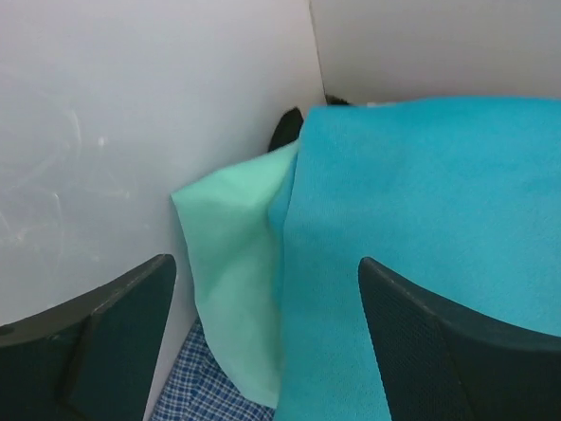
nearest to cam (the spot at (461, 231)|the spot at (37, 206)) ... the spot at (37, 206)
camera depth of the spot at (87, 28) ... 12.7 cm
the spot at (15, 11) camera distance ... 10.5 cm
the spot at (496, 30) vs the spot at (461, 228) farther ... the spot at (496, 30)
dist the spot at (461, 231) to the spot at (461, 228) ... 0.2 cm
